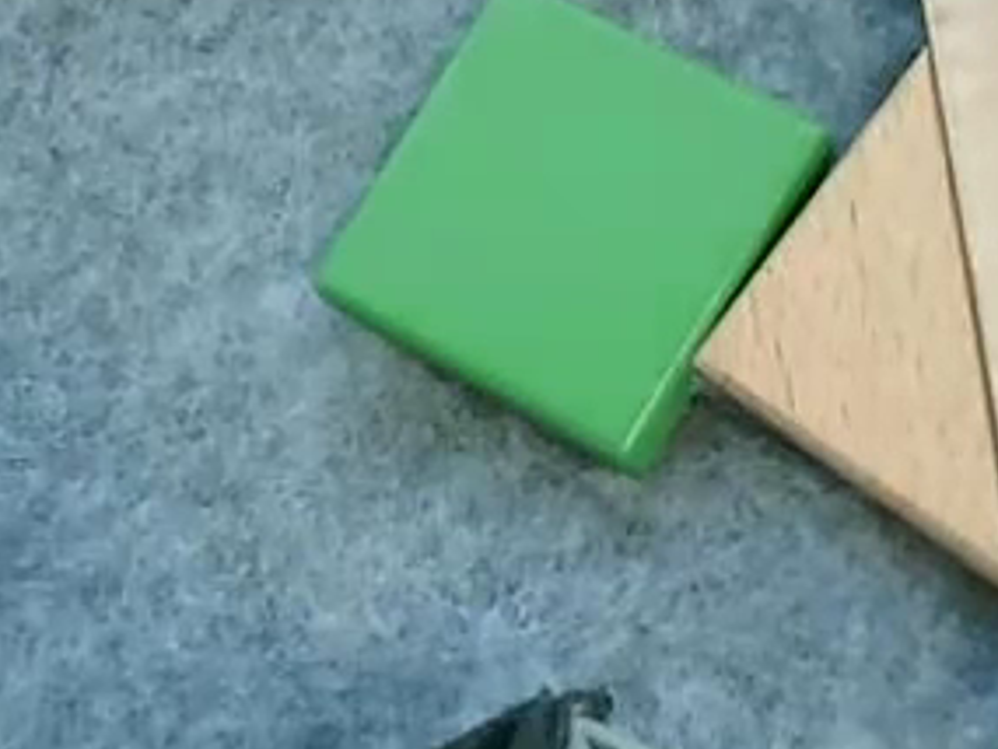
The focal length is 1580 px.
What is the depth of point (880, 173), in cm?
14.0
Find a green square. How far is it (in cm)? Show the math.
Position in the image: (586, 190)
Opposite edges: (476, 383), (666, 49)
Size in pixels = √((666 − 476)² + (383 − 49)²) = 384 px
Actual size ≈ 3.5 cm
Depth = focal length × actual size / size in pixels = 1580 × 3.5 / 384 = 14.4 cm
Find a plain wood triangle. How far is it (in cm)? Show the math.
Position in the image: (852, 341)
Opposite edges: (702, 367), (975, 320)
Size in pixels = √((975 − 702)² + (367 − 320)²) = 277 px
Actual size ≈ 2.4 cm
Depth = focal length × actual size / size in pixels = 1580 × 2.4 / 277 = 13.7 cm
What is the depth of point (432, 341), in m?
0.15
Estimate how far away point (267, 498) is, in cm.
16.0
